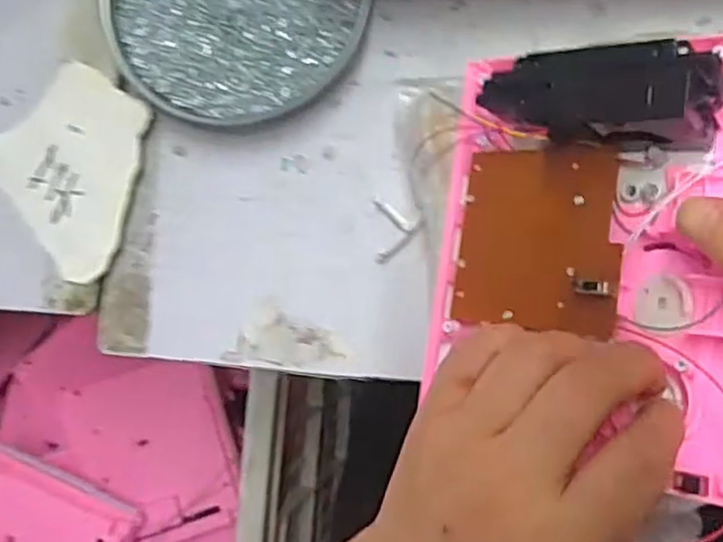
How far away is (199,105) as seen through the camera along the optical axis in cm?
37.9

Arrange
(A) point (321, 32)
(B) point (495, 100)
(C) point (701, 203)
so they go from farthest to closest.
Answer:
(A) point (321, 32), (B) point (495, 100), (C) point (701, 203)

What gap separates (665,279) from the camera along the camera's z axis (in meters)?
0.26

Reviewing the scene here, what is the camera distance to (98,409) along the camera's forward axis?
2.348 ft

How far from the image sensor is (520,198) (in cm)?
29.7

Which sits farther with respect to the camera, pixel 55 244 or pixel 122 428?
pixel 122 428

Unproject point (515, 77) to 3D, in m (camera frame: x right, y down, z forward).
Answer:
(0.064, -0.081, 0.295)

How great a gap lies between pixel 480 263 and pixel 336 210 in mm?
96

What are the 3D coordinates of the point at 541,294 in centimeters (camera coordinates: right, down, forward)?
(7.1, 0.9, 28.4)

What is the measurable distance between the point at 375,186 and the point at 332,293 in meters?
0.06

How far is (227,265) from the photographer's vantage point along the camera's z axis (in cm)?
39.0

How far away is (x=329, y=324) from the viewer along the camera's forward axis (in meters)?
0.38

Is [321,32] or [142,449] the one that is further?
[142,449]

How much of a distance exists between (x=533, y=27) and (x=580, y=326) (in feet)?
0.54

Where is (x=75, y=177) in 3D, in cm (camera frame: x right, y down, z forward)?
(-14.7, -5.0, 40.4)

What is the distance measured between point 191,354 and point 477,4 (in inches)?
9.03

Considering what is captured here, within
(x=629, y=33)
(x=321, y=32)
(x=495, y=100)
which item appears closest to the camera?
(x=495, y=100)

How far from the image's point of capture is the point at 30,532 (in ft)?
2.27

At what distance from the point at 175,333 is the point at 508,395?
0.21 m

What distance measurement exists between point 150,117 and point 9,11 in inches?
4.10

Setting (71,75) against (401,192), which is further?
(71,75)

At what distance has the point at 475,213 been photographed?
312mm

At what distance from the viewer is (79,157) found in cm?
40.4
